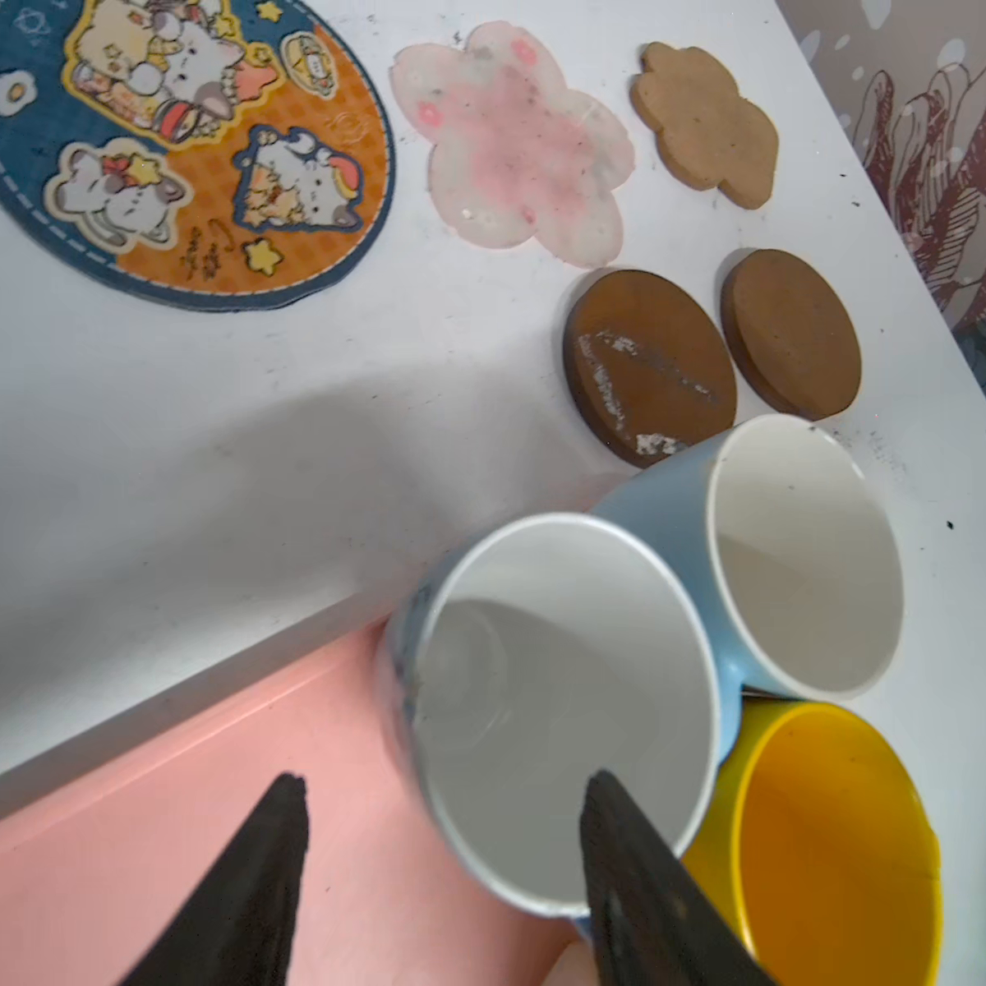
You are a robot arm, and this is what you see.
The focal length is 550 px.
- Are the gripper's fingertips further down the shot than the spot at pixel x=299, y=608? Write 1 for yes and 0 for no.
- 1.
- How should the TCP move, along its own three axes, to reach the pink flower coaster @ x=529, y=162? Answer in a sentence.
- It's 51 mm to the right, 98 mm up and 297 mm forward.
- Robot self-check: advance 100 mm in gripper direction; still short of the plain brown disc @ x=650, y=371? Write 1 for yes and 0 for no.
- 1
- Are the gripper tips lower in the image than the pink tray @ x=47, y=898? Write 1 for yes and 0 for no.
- 0.
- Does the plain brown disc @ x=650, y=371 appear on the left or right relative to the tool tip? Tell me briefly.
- right
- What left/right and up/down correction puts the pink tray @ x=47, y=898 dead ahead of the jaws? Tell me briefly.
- Go 118 mm to the left and 92 mm down.
